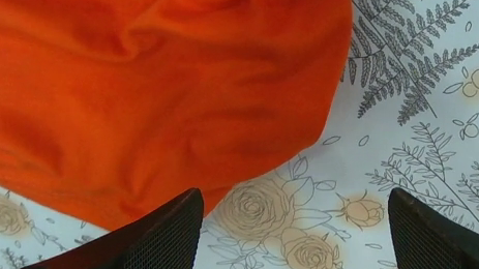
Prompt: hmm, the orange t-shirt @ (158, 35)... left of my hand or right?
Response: left

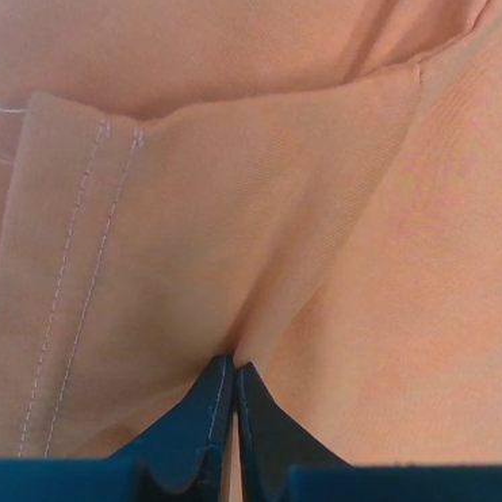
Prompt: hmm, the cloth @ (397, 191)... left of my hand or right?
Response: right

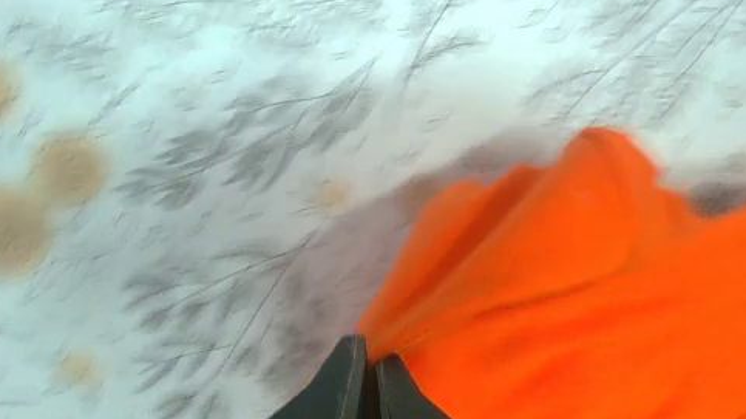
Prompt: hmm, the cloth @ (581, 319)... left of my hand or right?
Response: right

